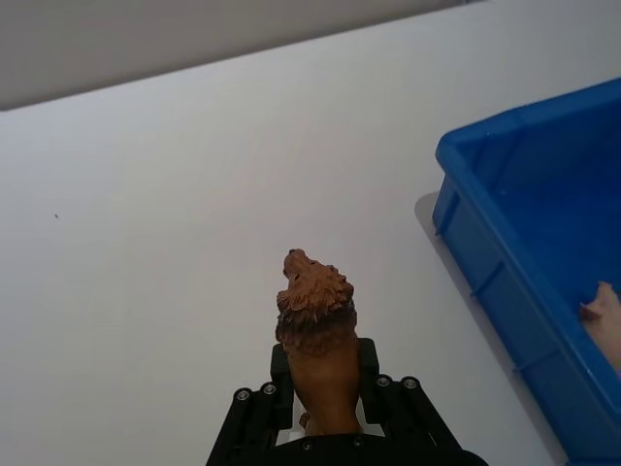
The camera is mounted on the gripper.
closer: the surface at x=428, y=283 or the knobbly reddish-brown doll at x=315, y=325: the knobbly reddish-brown doll at x=315, y=325
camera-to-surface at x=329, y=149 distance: 290 mm
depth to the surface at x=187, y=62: 364 mm
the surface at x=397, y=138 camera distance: 295 mm
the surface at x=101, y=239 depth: 254 mm
